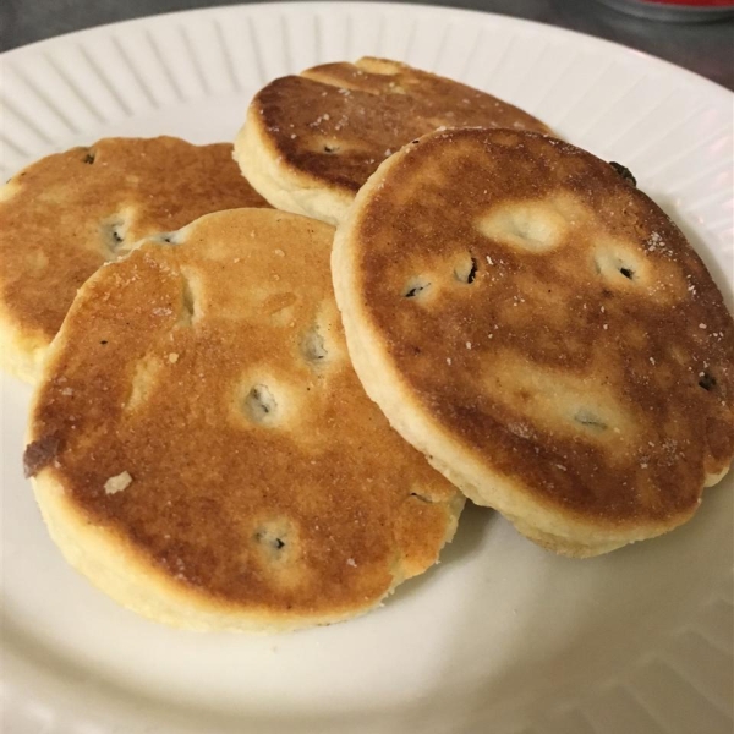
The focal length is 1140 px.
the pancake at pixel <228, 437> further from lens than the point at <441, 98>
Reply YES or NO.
NO
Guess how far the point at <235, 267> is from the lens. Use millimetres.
Somewhere near 197 millimetres.
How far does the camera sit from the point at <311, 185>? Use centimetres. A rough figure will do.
Close to 21 centimetres.
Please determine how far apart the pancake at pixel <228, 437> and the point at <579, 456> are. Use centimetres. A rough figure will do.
Best guess: 6 centimetres.
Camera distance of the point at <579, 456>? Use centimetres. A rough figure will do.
Close to 18 centimetres.
